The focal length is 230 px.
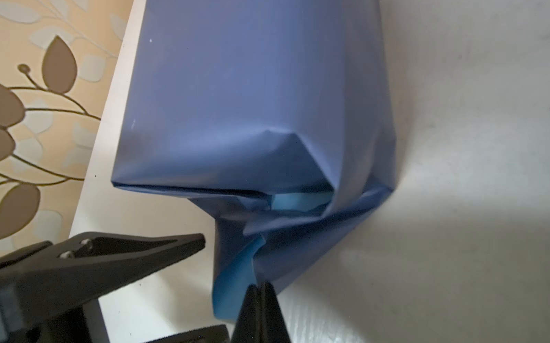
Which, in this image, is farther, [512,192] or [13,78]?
[13,78]

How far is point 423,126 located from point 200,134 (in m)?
0.096

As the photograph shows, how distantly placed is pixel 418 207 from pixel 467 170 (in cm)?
2.2

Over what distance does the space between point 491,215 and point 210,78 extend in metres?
0.111

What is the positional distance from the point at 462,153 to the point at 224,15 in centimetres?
10.5

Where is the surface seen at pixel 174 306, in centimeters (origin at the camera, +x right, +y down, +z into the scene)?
(-8.6, 10.8, 19.5)

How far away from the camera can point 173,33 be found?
0.352ft

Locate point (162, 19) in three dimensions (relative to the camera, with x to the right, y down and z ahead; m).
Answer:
(-0.061, -0.077, 0.118)

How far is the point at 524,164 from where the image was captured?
86 millimetres

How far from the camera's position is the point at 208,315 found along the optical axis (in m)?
0.169

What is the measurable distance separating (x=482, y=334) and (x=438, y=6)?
0.419ft

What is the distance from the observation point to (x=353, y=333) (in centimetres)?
11.0

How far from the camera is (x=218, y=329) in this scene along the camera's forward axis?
14.2 centimetres

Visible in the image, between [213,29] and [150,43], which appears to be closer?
[213,29]

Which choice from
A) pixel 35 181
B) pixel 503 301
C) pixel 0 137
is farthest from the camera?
pixel 35 181

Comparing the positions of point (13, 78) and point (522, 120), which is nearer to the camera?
point (522, 120)

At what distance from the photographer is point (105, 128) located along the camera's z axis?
0.435m

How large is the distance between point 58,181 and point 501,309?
694mm

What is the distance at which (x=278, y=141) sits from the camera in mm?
65

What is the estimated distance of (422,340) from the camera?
95mm

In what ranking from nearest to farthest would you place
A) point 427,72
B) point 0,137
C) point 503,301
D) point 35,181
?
1. point 503,301
2. point 427,72
3. point 0,137
4. point 35,181

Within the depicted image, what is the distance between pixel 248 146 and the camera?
7.0 centimetres

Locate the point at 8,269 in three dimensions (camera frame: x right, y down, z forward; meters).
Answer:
(-0.113, 0.039, 0.091)
